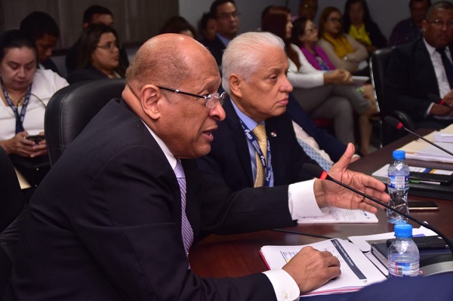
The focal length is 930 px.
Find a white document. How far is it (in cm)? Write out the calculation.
Location: (347, 259)
Endpoints: (261, 250), (385, 277)
Apparent size = √((385 - 261)² + (277 - 250)²) = 127 px
Actual size ≈ 28.4 cm
Distance = focal length · actual size / apparent size = 930 · 28.4 / 127 = 208.0 cm
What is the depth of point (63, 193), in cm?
193.8
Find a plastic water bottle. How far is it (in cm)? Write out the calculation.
Location: (398, 187)
Endpoints: (397, 222), (399, 150)
Apparent size = √((399 - 397)² + (222 - 150)²) = 72 px
Actual size ≈ 19.7 cm
Distance = focal length · actual size / apparent size = 930 · 19.7 / 72 = 254.5 cm
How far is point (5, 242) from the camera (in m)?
2.10
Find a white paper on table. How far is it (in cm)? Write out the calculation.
Location: (385, 236)
Endpoints: (352, 242), (434, 231)
Apparent size = √((434 - 352)² + (242 - 231)²) = 83 px
Actual size ≈ 19.5 cm
Distance = focal length · actual size / apparent size = 930 · 19.5 / 83 = 218.5 cm
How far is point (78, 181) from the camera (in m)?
1.92
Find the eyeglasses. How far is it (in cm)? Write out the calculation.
Location: (208, 98)
Endpoints: (157, 87), (223, 101)
Apparent size = √((223 - 157)² + (101 - 87)²) = 67 px
Actual size ≈ 15.0 cm
Distance = focal length · actual size / apparent size = 930 · 15.0 / 67 = 208.2 cm
